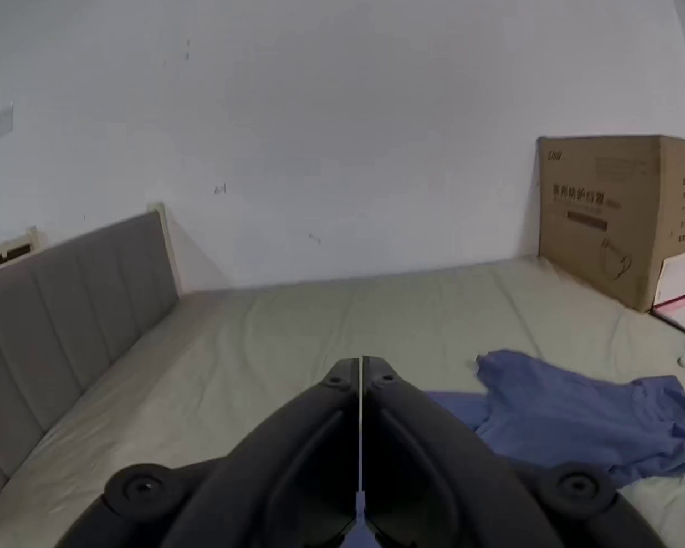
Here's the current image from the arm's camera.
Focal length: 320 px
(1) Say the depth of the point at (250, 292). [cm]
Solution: 115.1cm
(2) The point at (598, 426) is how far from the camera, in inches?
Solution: 14.6in
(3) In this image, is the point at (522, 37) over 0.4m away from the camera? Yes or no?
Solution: yes
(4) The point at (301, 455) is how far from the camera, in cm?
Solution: 6.8cm
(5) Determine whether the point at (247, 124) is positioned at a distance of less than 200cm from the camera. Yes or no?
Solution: yes
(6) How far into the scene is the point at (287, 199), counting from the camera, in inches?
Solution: 43.4in
